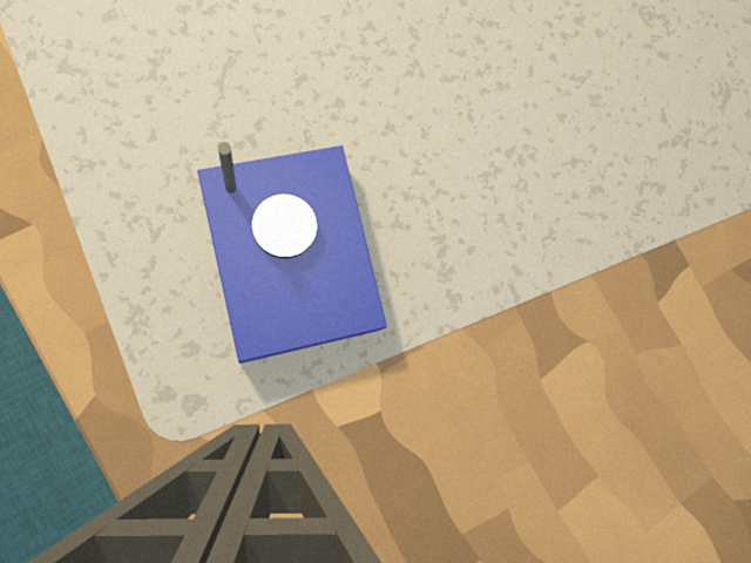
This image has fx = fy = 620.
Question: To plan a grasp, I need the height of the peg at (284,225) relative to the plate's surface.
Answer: 0.7 centimeters

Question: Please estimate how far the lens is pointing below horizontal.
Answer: 76°

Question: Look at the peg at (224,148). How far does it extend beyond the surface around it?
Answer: 4.8 centimeters

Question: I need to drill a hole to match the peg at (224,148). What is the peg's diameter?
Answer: 0.5 centimeters

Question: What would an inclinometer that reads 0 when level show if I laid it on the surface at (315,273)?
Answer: 0°

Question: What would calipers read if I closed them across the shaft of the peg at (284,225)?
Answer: 2.7 centimeters

